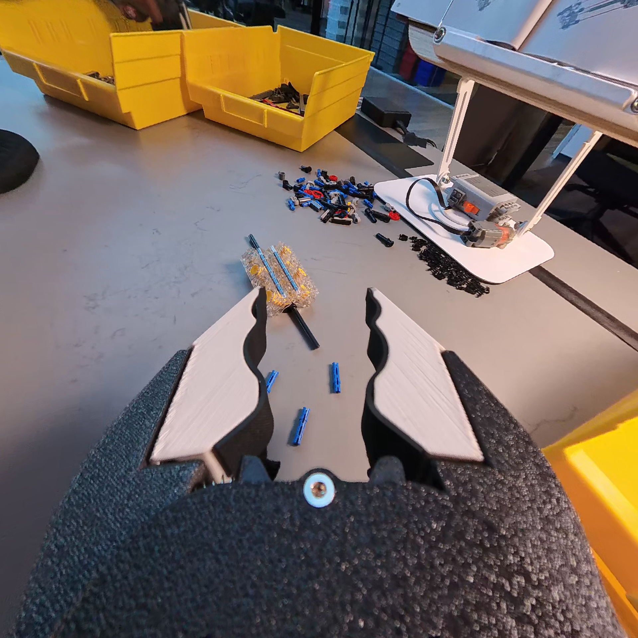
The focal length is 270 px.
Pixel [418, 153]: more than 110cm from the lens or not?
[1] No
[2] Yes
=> [1] No
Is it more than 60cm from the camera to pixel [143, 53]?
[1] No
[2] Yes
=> [1] No
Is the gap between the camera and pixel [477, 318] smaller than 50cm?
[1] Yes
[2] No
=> [1] Yes
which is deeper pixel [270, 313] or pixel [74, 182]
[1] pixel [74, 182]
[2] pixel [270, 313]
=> [1] pixel [74, 182]
